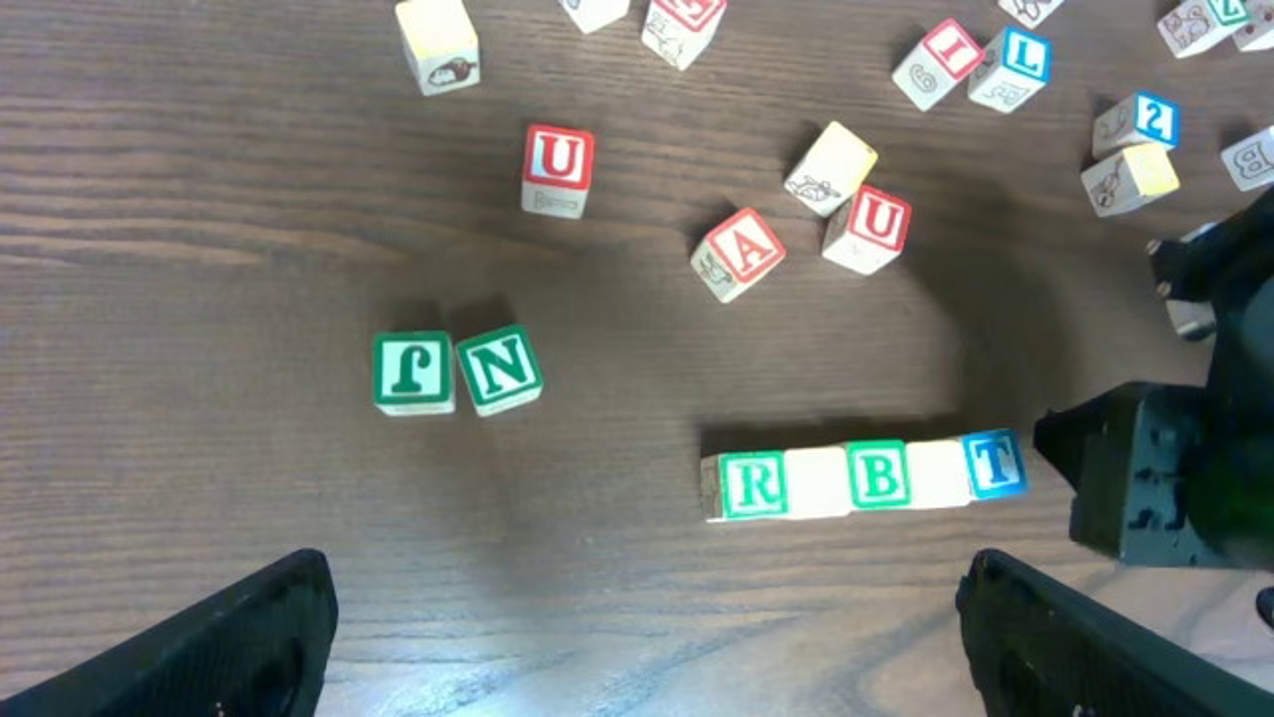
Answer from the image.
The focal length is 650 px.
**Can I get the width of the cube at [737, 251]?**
Somewhere near 4 cm.

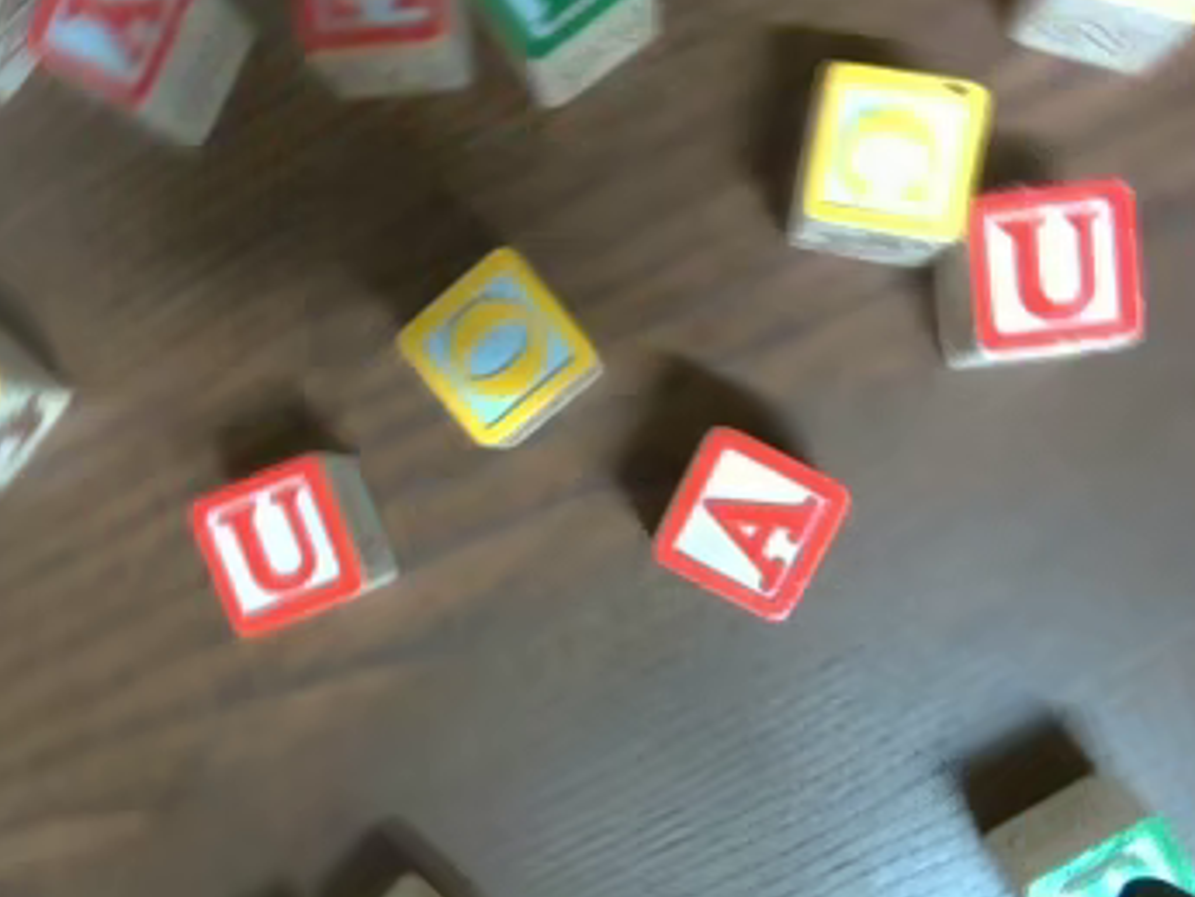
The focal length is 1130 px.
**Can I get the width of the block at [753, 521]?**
Somewhere near 3 cm.

